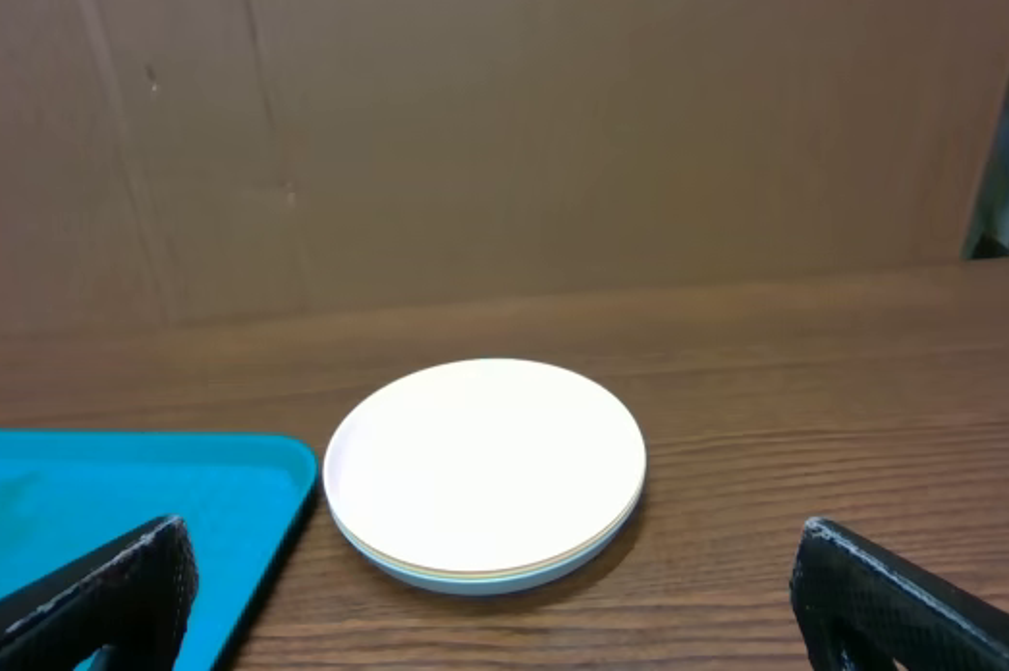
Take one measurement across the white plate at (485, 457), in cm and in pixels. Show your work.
Physical span: about 18.2 cm
Edges: (325, 468), (645, 468)
Span in pixels = 645 - 325 = 320 px
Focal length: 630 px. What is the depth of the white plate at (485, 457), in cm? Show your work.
Depth = focal length * physical span / span in pixels = 630 * 18.2 / 320 = 35.8 cm
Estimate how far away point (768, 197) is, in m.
0.60
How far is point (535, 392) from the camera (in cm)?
42.7
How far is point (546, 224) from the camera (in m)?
0.61
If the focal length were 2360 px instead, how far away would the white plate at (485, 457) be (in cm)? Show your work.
Depth = focal length * physical span / span in pixels = 2360 * 18.2 / 320 = 134.2 cm
